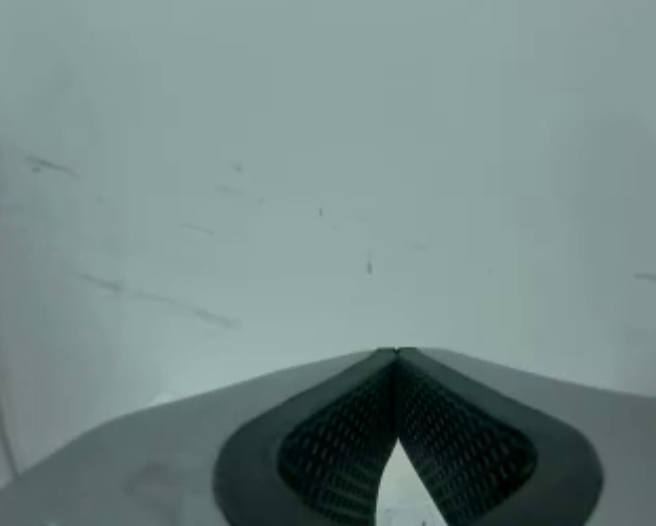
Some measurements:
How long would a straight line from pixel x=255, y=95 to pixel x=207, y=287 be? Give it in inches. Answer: 10.3 in
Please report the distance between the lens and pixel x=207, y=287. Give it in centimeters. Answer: 43.1 cm
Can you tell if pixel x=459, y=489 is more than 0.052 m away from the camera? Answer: Yep
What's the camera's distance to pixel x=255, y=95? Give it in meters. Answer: 0.382 m
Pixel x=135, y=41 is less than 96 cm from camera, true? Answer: Yep
